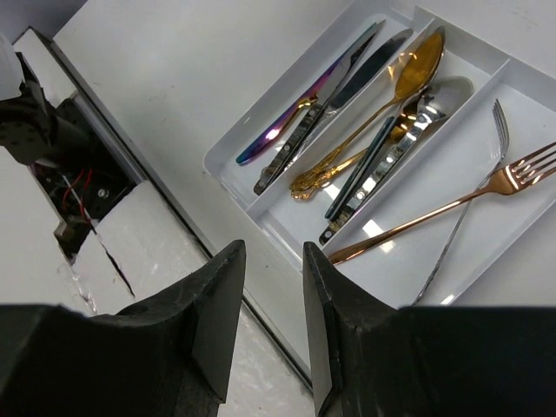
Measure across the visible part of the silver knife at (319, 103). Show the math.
Real span ≈ 22.8 cm
Edges: (256, 194), (376, 23)
Span in the image = sqrt((376 - 256)^2 + (194 - 23)^2) = 209 px
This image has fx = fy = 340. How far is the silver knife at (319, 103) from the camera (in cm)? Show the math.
Distance = focal length * real span / span in the image = 340 * 22.8 / 209 = 37.1 cm
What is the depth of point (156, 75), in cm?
46.1
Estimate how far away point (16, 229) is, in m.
0.468
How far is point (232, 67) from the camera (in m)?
0.424
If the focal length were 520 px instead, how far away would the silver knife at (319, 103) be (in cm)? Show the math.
Distance = focal length * real span / span in the image = 520 * 22.8 / 209 = 56.7 cm
